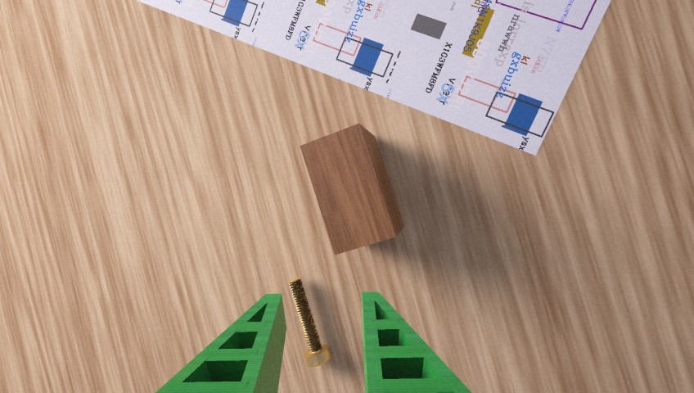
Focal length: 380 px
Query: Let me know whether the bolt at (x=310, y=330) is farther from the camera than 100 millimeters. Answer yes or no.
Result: yes
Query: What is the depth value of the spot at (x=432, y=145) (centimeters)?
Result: 20.5 centimeters
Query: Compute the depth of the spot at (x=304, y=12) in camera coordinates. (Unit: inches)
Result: 8.6 inches
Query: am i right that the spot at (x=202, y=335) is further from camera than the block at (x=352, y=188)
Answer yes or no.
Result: yes
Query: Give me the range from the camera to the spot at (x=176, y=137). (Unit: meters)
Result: 0.242 meters
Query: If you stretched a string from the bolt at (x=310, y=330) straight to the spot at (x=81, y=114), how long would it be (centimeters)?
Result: 21.4 centimeters
